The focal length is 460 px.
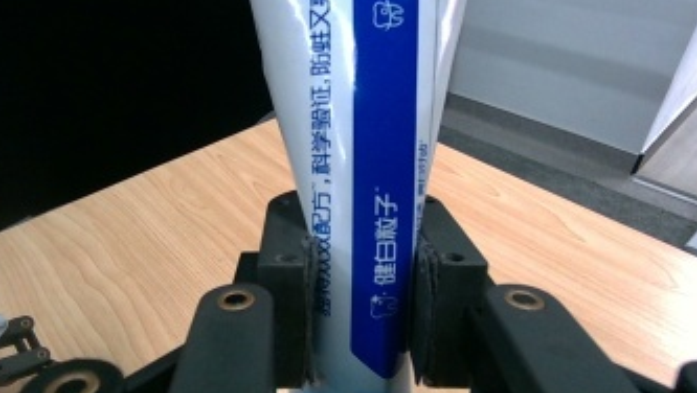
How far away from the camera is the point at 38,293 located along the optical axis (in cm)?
35.2

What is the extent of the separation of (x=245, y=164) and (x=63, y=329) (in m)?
0.246

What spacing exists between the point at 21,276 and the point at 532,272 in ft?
1.403

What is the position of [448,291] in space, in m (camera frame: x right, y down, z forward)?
(0.016, 0.015, 0.073)

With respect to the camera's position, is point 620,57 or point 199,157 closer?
point 199,157

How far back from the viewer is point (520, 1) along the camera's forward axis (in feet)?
5.019

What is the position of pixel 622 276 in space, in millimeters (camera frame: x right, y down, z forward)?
(214, 63, 373)

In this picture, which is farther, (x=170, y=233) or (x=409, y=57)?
(x=170, y=233)

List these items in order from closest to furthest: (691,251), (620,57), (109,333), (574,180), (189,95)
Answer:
1. (109,333)
2. (189,95)
3. (691,251)
4. (620,57)
5. (574,180)

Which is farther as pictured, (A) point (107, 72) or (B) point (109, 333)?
(A) point (107, 72)

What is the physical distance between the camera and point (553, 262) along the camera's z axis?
385 millimetres

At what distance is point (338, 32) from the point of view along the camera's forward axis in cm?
7.1

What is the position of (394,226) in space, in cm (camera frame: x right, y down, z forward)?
(0.8, 0.5, 7.7)

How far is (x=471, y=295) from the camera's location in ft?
0.242

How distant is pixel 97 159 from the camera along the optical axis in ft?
2.114

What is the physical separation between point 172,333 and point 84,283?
0.338ft

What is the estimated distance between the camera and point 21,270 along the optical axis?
373mm

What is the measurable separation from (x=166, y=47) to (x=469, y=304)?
2.279ft

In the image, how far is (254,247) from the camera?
1.303 ft

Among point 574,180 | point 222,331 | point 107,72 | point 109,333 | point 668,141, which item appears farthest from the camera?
point 668,141

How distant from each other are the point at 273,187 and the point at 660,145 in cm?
168.8

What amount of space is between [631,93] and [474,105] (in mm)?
529

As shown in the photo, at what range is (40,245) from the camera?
0.398 meters
